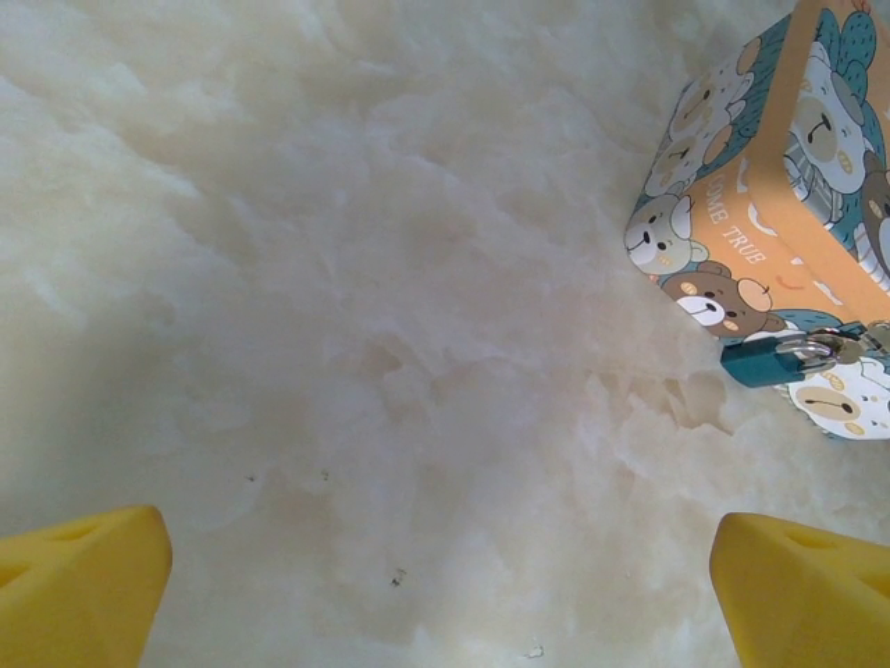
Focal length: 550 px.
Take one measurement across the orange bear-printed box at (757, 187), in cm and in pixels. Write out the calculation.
Real span ≈ 13.4 cm
Endpoints: (757, 38), (757, 338)
Span in the image = 338 - 38 = 300 px
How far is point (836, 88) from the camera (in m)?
0.20
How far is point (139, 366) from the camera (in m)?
0.15
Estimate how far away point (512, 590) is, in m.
0.18
